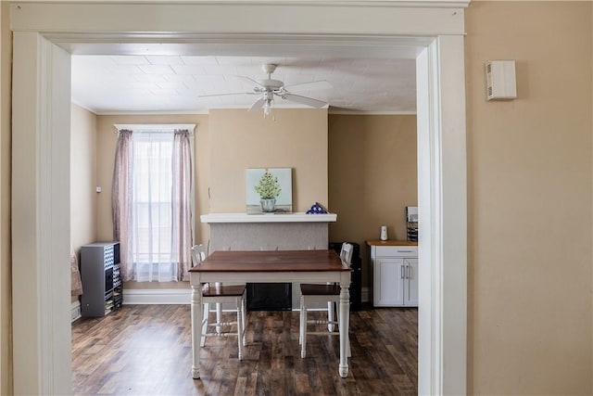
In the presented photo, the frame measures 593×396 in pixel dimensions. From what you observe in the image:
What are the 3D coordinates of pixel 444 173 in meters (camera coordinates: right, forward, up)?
(0.53, 1.30, 0.09)

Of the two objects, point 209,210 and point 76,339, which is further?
point 209,210

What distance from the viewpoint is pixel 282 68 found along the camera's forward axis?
3.15 m

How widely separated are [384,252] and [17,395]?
12.8ft

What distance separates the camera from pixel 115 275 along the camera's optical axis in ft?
14.9

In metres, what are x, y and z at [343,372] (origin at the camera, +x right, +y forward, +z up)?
(0.36, 2.78, -1.34)

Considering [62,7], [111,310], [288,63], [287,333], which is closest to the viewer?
[62,7]

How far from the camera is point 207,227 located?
485 centimetres

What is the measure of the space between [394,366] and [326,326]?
106 centimetres

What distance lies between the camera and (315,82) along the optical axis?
11.4 feet

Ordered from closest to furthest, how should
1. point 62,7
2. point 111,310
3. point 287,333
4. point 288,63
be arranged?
point 62,7 < point 288,63 < point 287,333 < point 111,310

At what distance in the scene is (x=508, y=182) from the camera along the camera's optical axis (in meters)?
1.33

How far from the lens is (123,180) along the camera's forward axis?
4695 mm

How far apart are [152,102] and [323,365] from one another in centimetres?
345

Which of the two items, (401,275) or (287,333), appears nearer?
(287,333)

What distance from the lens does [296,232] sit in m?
4.49

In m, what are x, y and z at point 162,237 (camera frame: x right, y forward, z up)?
(-1.76, 4.74, -0.52)

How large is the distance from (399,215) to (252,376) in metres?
3.02

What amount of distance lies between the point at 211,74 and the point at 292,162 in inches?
64.3

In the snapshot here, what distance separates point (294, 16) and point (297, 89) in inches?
101

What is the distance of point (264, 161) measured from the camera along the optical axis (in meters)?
4.61

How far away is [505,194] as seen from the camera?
52.2 inches

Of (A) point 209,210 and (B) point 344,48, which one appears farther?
(A) point 209,210
